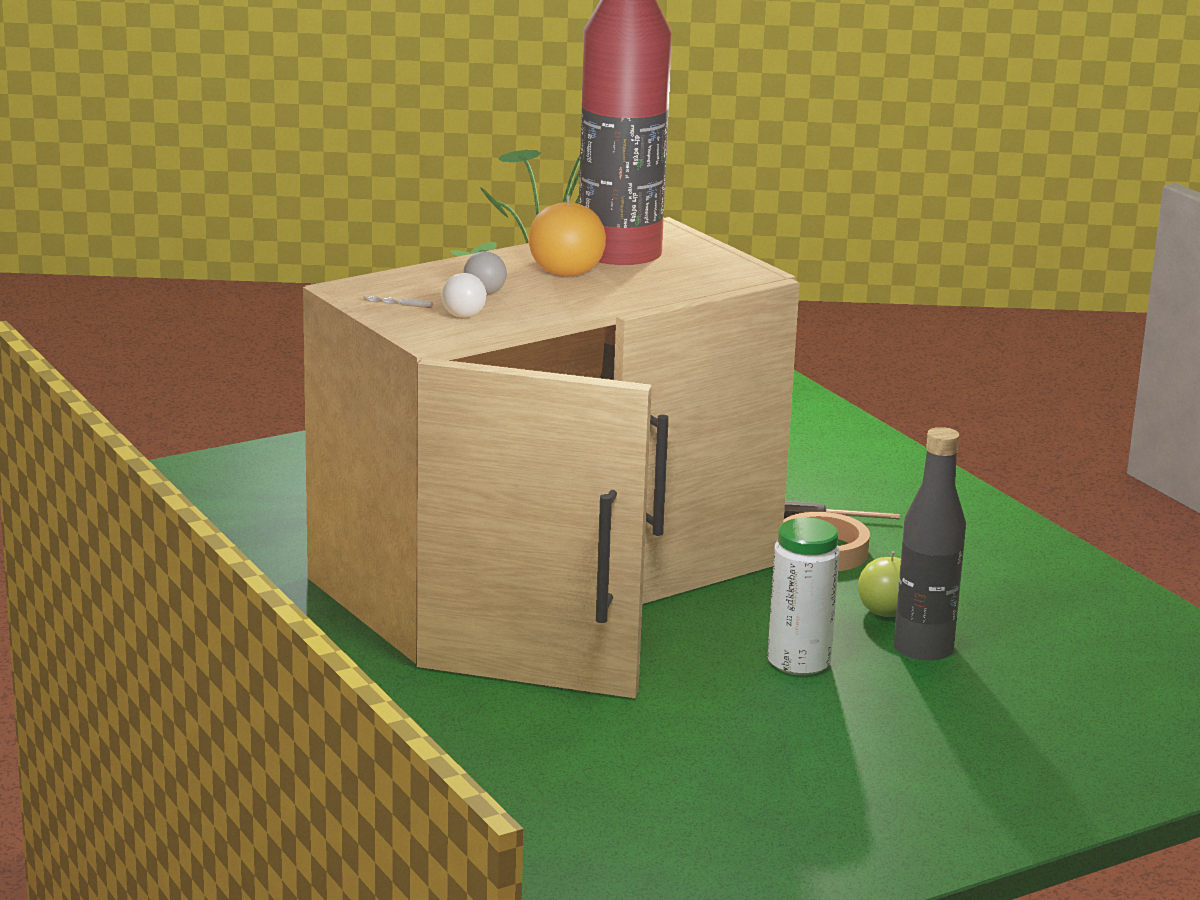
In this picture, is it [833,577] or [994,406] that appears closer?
[833,577]

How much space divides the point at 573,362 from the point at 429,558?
0.40 meters

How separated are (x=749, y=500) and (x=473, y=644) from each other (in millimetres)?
365

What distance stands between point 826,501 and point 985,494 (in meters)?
0.19

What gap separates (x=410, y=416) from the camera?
237.5 cm

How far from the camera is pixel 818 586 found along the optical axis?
2429mm

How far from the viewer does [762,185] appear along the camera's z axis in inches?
215.15

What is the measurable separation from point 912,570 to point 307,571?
0.62 meters

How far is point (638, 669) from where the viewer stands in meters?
2.41

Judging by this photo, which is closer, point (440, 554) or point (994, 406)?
point (440, 554)

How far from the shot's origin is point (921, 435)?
16.058 ft

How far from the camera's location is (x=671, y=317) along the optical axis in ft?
8.15

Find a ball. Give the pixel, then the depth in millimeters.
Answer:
(463, 295), 2415 millimeters

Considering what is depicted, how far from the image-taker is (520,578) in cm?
239.3

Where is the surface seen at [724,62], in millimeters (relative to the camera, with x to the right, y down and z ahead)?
(262, -816, 5358)

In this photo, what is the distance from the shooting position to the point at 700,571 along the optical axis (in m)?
2.63

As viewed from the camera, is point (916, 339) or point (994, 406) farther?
point (916, 339)

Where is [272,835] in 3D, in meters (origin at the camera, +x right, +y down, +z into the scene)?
(-0.290, 0.342, 2.255)

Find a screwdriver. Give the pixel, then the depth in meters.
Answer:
(817, 507), 2.795 meters
